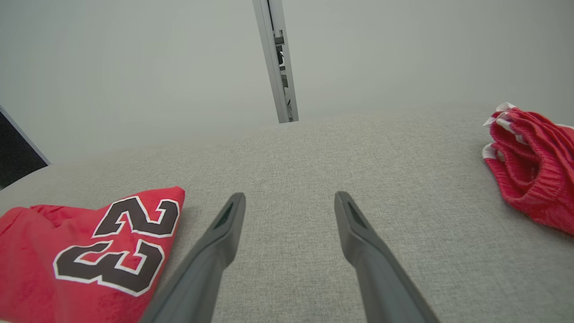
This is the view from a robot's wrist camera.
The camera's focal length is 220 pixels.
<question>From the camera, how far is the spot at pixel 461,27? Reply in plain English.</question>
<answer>I'd estimate 53 cm.</answer>
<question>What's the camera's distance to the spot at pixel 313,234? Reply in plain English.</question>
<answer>Approximately 19 cm.</answer>
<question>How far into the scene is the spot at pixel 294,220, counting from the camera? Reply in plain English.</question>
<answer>Roughly 21 cm from the viewpoint.</answer>
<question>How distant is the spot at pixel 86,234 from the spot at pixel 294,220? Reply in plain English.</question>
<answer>19 cm</answer>
